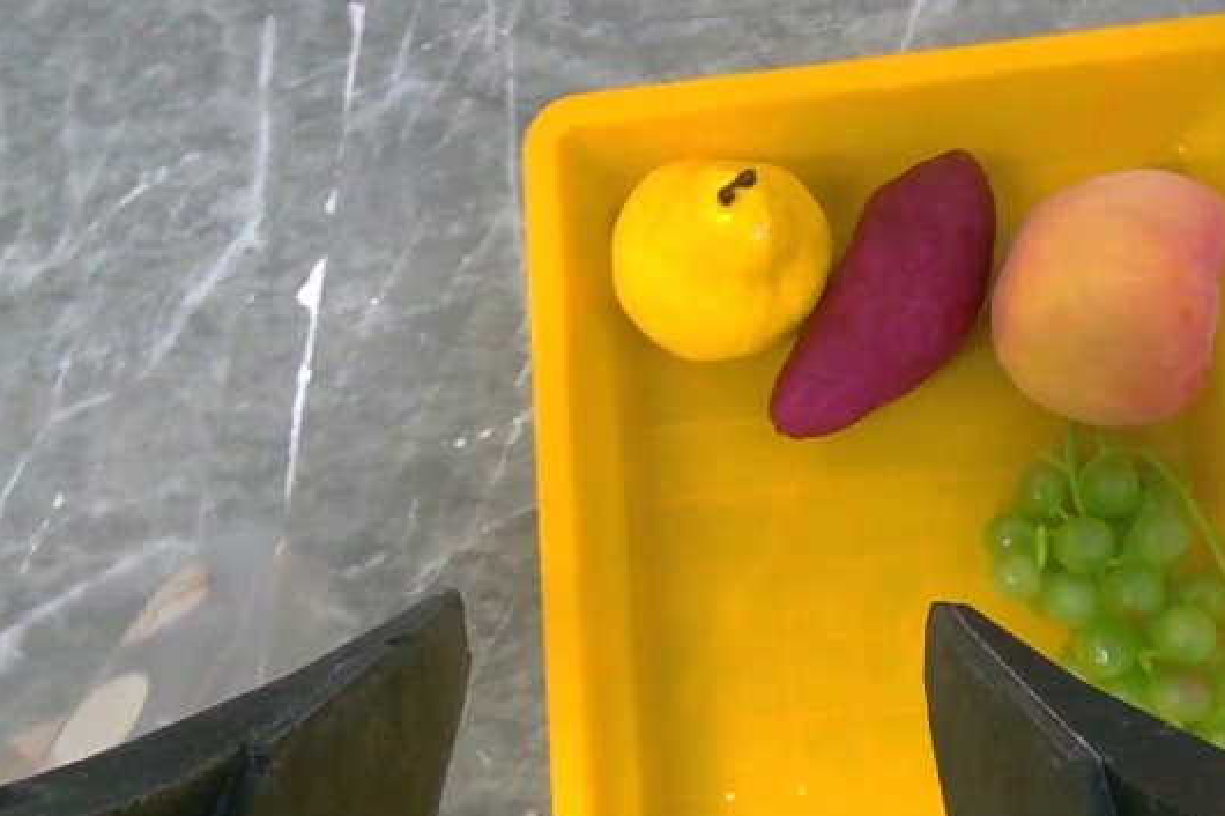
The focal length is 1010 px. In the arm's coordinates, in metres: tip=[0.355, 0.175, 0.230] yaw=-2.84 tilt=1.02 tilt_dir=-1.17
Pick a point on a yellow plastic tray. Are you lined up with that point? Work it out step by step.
Yellow plastic tray: at (548, 451)
Going straight down, the gripper lands at: (811, 629)
Gap right in the picture ~ -0.079 m
Gap up in the picture ~ 0.056 m
Picture right, in the arm's axes = (cos(yaw), sin(yaw)) = (cos(-2.84), sin(-2.84)) = (-0.955, -0.297)
Picture up, in the arm's axes = (-sin(yaw), cos(yaw)) = (0.297, -0.955)
Move = gap right * picture right + gap up * picture up = -0.079 * (-0.955, -0.297) + 0.056 * (0.297, -0.955) = (0.092, -0.030) m
Goal = tip + move = (0.355, 0.175) + (0.092, -0.030) = (0.447, 0.145) m
Distance to move = sqrt(0.092**2 + (-0.030)**2) = 0.097 m
Lined up (within 0.02 m)? 0.097 >= 0.02, so no
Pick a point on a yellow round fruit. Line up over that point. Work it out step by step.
Yellow round fruit: at (719, 257)
Going straight down, the gripper lands at: (811, 629)
Gap right in the picture ~ -0.022 m
Gap up in the picture ~ 0.112 m
Picture right, in the arm's axes = (cos(yaw), sin(yaw)) = (cos(-2.84), sin(-2.84)) = (-0.955, -0.297)
Picture up, in the arm's axes = (-sin(yaw), cos(yaw)) = (0.297, -0.955)
Move = gap right * picture right + gap up * picture up = -0.022 * (-0.955, -0.297) + 0.112 * (0.297, -0.955) = (0.054, -0.100) m
Goal = tip + move = (0.355, 0.175) + (0.054, -0.100) = (0.409, 0.075) m
Distance to move = sqrt(0.054**2 + (-0.100)**2) = 0.114 m
Already lined up (within 0.02 m)? 0.114 >= 0.02, so no
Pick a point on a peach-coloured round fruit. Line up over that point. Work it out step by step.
Peach-coloured round fruit: at (1110, 292)
Going straight down, the gripper lands at: (811, 629)
Gap right in the picture ~ 0.094 m
Gap up in the picture ~ 0.098 m
Picture right, in the arm's axes = (cos(yaw), sin(yaw)) = (cos(-2.84), sin(-2.84)) = (-0.955, -0.297)
Picture up, in the arm's axes = (-sin(yaw), cos(yaw)) = (0.297, -0.955)
Move = gap right * picture right + gap up * picture up = 0.094 * (-0.955, -0.297) + 0.098 * (0.297, -0.955) = (-0.061, -0.122) m
Goal = tip + move = (0.355, 0.175) + (-0.061, -0.122) = (0.294, 0.053) m
Distance to move = sqrt((-0.061)**2 + (-0.122)**2) = 0.136 m
Already lined up (within 0.02 m)? 0.136 >= 0.02, so no
